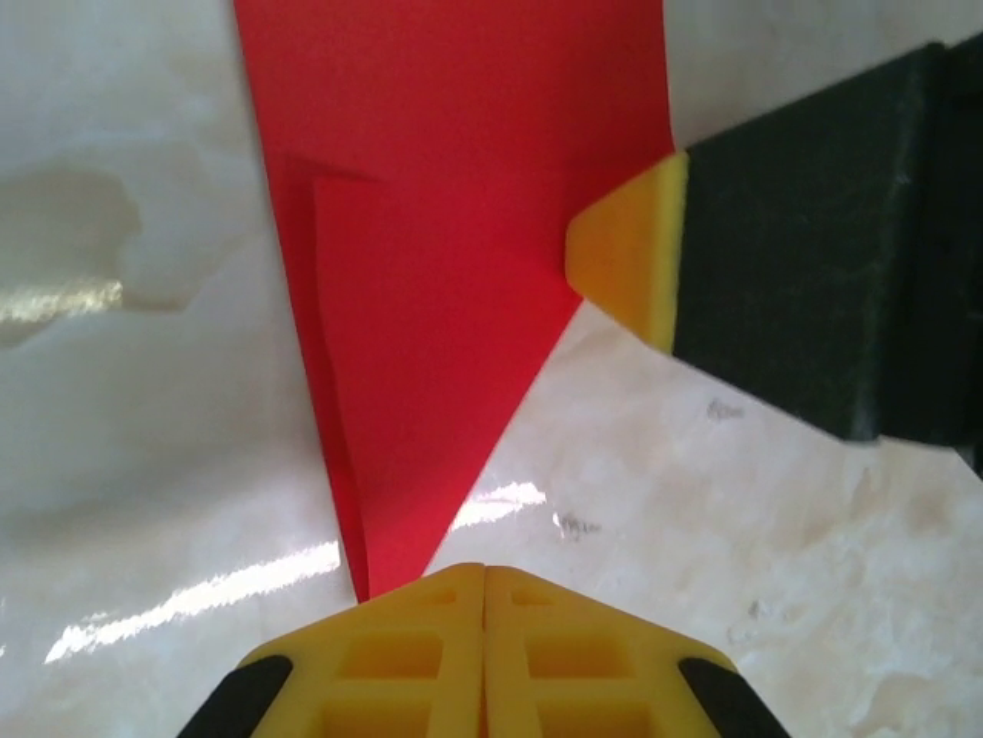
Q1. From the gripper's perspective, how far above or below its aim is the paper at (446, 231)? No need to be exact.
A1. 0.04 m up.

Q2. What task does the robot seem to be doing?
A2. Folding red paper

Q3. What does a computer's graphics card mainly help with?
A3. Rendering images and video

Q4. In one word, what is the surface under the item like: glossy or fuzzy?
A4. Glossy

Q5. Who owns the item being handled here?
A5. Can't tell from the photo

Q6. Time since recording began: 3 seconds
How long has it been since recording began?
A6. It has been 3 seconds since recording began.

